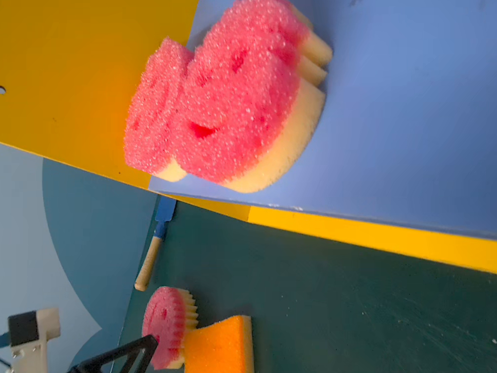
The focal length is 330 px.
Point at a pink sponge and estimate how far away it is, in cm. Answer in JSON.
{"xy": [147, 148], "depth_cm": 25.5}
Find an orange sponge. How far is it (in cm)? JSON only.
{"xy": [220, 358], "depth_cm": 38.6}
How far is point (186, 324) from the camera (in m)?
0.460
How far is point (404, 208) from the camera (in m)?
0.132
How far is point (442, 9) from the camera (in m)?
0.140
